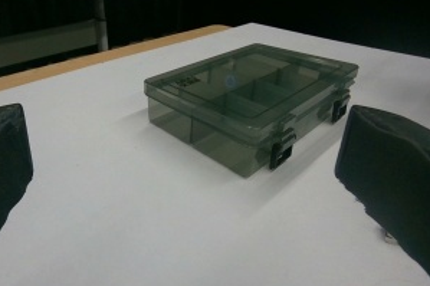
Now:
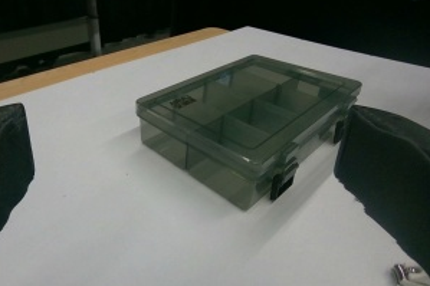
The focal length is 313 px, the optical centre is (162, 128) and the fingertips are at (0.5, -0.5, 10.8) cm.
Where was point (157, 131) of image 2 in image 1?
[165, 110]
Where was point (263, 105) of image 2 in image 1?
[265, 85]
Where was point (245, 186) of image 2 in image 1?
[246, 157]
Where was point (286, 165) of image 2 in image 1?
[284, 135]
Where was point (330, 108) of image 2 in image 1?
[326, 86]
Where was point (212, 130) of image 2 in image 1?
[216, 104]
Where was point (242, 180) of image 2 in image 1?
[243, 150]
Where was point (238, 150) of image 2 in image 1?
[239, 119]
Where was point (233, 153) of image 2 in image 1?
[235, 121]
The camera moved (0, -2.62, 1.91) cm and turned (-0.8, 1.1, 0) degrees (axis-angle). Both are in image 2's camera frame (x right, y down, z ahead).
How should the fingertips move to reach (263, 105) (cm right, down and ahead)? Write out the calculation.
In image 1: (265, 85)
Lens distortion: small
Corrected for the turn = (265, 85) rotated by (0.8, -1.1, 0) degrees = (259, 81)
Parallax in y = 81 - 105 = -24 px
Pixels from centre = 81 - 128 = -47 px
Depth = (focal length × move down - pixels from centre × move ahead) / parallax = (313 × (-2.62) - (-47) × 1.91) / (-24) = (-820.06 - (-89.77)) / (-24) = -730.29 / (-24) = 30.4 cm
Right of the camera = (x - centre x) × depth / focal length = (263 - 162) × 30.4 / 313 = 9.8 cm
Down from the camera = (y - centre y) × depth / focal length = (105 - 128) × 30.4 / 313 = -2.2 cm
Offset = (right, down, depth) - fingertips = (9.8, -2.2, 30.4) - (0.5, -0.5, 10.8) = (9.3, -1.7, 19.6) cm
Between the fingers? no
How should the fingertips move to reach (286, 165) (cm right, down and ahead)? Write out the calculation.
In image 1: (284, 135)
Lens distortion: small
Corrected for the turn = (284, 135) rotated by (0.8, -1.1, 0) degrees = (277, 131)
Parallax in y = 131 - 165 = -34 px
Pixels from centre = 131 - 128 = 3 px
Depth = (focal length × move down - pixels from centre × move ahead) / parallax = (313 × (-2.62) - 3 × 1.91) / (-34) = (-820.06 - 5.73) / (-34) = -825.79 / (-34) = 24.3 cm
Right of the camera = (x - centre x) × depth / focal length = (286 - 162) × 24.3 / 313 = 9.6 cm
Down from the camera = (y - centre y) × depth / focal length = (165 - 128) × 24.3 / 313 = 2.9 cm
Offset = (right, down, depth) - fingertips = (9.6, 2.9, 24.3) - (0.5, -0.5, 10.8) = (9.1, 3.4, 13.5) cm
Between the fingers? no
